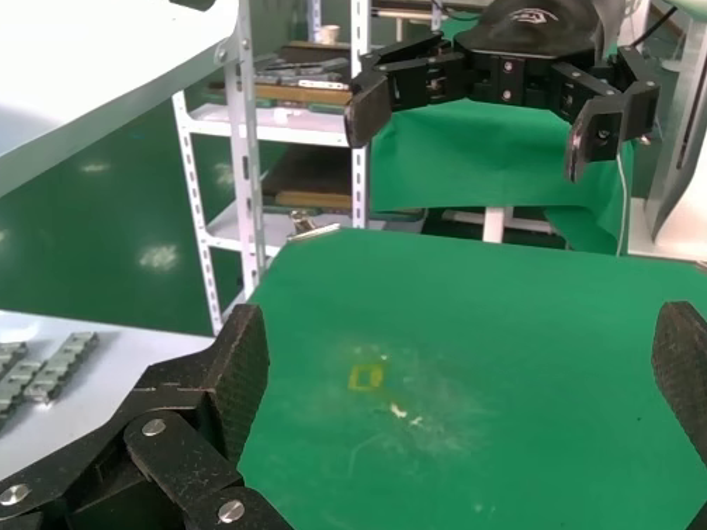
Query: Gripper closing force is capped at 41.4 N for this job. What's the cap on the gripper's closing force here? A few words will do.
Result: 41.4 N
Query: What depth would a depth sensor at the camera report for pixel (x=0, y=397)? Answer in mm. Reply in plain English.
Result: 673mm.
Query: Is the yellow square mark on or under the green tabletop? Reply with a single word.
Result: On
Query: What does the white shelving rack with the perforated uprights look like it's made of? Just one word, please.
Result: Metal
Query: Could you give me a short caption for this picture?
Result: Robot grippers over a green-covered table
